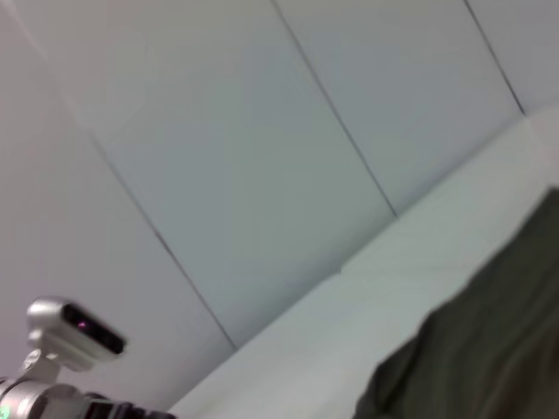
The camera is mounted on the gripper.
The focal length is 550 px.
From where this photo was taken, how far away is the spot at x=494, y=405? 40.0 cm
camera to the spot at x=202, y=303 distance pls 94.1 cm
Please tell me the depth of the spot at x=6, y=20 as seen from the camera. 84.2 cm
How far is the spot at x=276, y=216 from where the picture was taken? 99.8 cm
